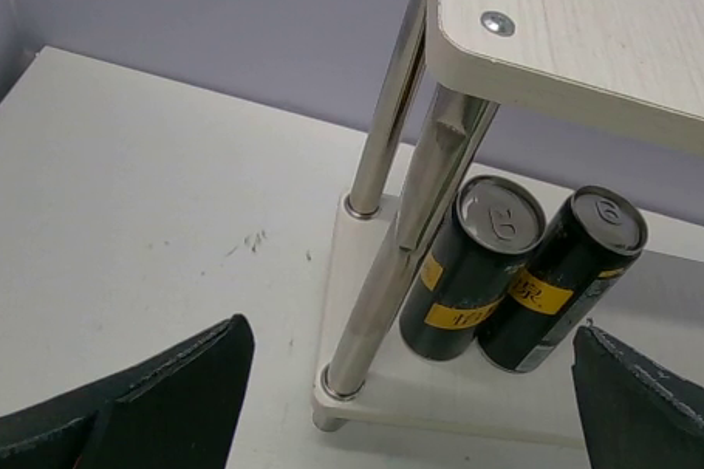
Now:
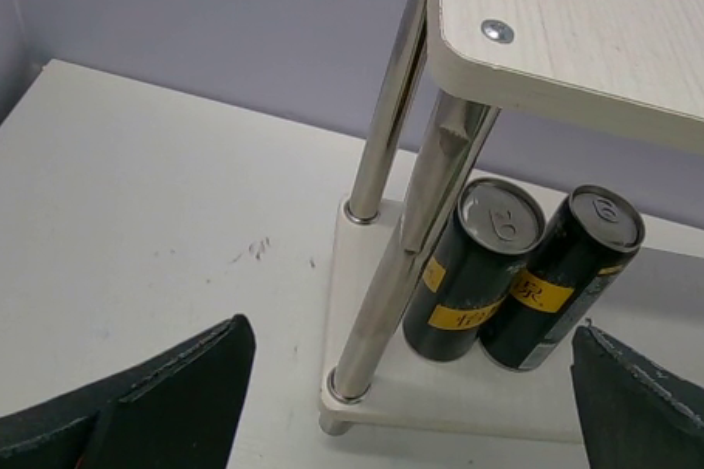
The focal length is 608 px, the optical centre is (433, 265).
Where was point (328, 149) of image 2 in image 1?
[328, 142]
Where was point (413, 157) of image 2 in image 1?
[411, 151]
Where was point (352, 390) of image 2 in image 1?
[345, 387]
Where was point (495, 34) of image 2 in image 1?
[496, 27]
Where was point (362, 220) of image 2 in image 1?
[363, 215]
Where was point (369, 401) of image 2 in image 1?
[362, 398]
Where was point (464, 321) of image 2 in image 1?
[461, 320]
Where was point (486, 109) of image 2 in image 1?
[485, 103]
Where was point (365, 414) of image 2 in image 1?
[359, 411]
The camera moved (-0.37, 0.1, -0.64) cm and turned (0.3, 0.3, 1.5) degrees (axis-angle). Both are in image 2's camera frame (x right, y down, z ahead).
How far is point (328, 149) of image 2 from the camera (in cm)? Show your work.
Match in image 1: (328, 142)
Lens distortion: small
Without the rotation = (328, 142) rotated by (-0.3, -0.3, -1.5) degrees = (322, 148)
Disparity in x = 322 − 328 = -6 px, too small to triangulate
Depth ≈ 63.7 cm
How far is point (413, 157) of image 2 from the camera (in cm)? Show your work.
Match in image 1: (411, 151)
Lens distortion: small
Without the rotation = (411, 151) rotated by (-0.3, -0.3, -1.5) degrees = (405, 155)
Disparity in x = 405 − 413 = -8 px, too small to triangulate
Depth ≈ 66.4 cm
